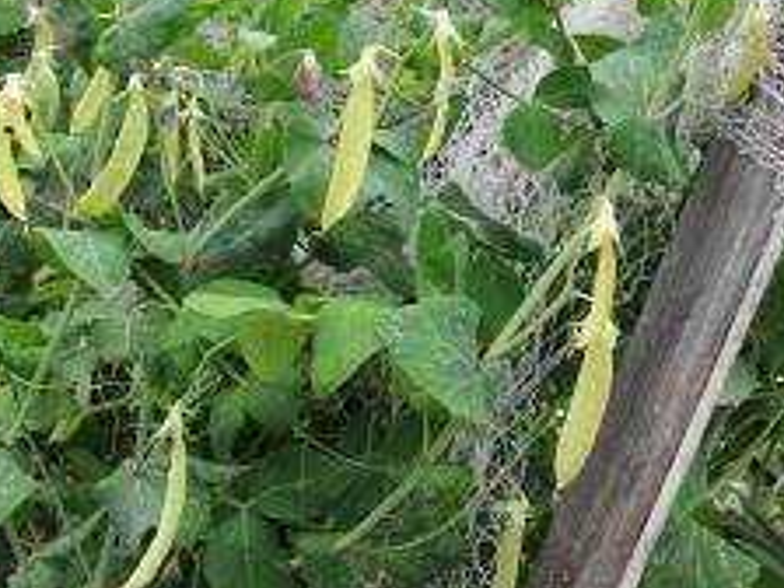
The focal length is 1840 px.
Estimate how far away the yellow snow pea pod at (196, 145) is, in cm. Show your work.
Edge pixels: (193, 96), (199, 196)
Physical span ≈ 5.3 cm
Apparent span = √((199 − 193)² + (196 − 96)²) = 100 px
Distance = focal length × physical span ÷ apparent span = 1840 × 5.3 ÷ 100 = 97.5 cm
